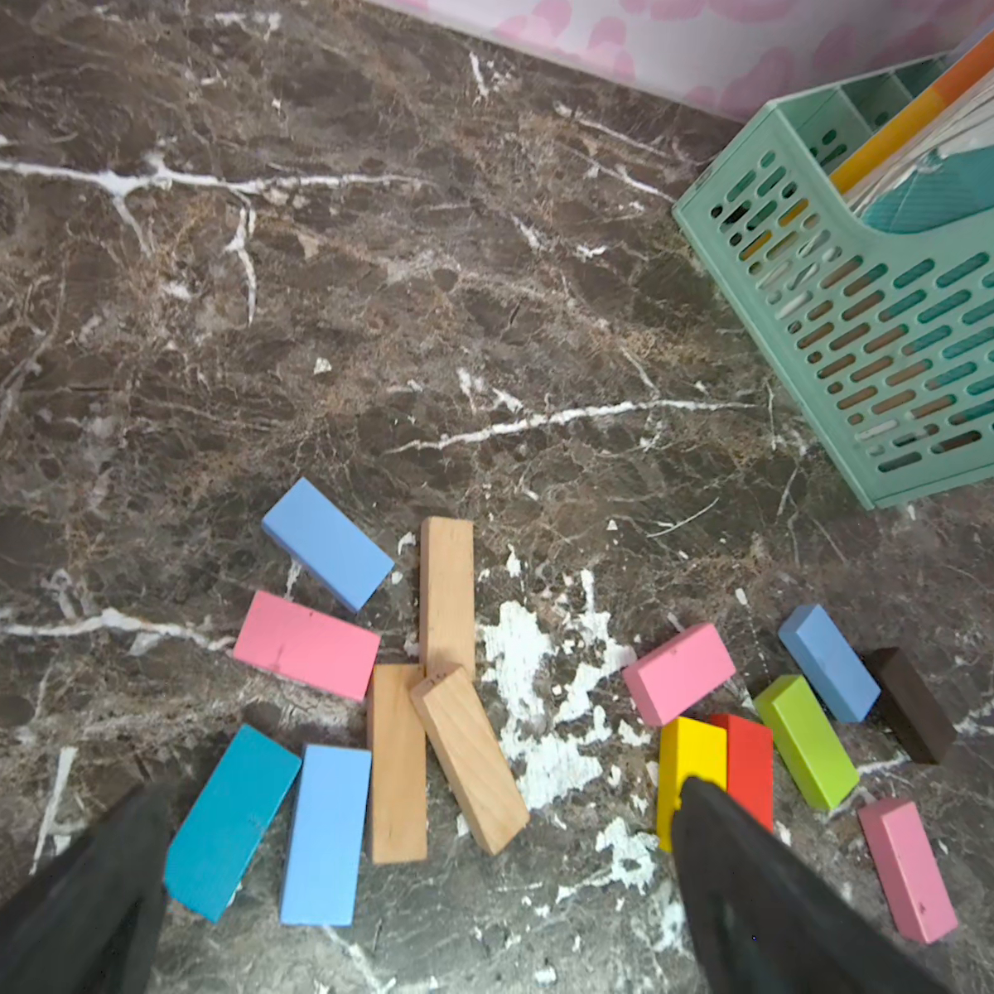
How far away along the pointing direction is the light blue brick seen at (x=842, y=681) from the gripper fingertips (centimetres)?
Approx. 18.6 cm.
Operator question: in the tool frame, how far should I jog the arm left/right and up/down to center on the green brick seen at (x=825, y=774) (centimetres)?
You'd move 22.4 cm right and 18.1 cm down.
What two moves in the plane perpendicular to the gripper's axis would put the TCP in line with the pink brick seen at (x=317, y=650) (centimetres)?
You'd move 4.7 cm left and 8.2 cm down.
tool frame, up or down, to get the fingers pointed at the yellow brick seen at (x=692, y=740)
Go down.
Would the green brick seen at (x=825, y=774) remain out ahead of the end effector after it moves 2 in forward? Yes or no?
Yes.
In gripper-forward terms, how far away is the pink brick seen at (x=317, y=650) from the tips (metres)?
The pink brick seen at (x=317, y=650): 0.130 m.
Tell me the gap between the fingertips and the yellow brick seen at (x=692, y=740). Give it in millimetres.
About 250 mm straight-line.
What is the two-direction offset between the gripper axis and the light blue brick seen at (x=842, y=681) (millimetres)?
Move 250 mm right and 155 mm down.
